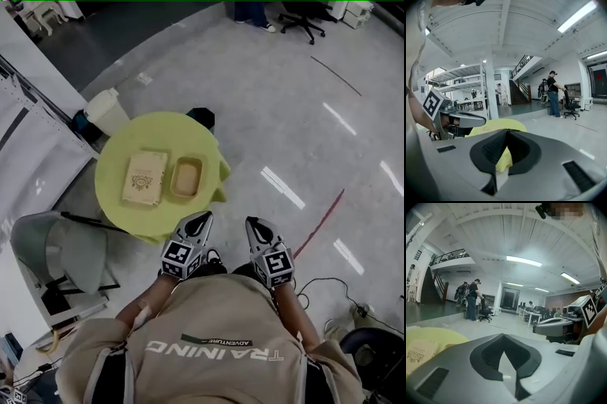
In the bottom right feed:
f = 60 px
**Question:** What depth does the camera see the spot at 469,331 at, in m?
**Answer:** 1.49 m

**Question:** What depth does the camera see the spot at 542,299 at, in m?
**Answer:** 4.77 m

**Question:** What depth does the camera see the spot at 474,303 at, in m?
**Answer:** 2.25 m

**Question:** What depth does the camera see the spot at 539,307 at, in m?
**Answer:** 2.83 m

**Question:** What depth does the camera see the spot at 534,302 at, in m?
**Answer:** 4.75 m

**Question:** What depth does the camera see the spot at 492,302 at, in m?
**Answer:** 3.64 m

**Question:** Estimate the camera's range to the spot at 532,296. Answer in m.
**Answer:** 4.72 m

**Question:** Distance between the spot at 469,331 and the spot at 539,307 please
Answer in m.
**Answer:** 3.16 m

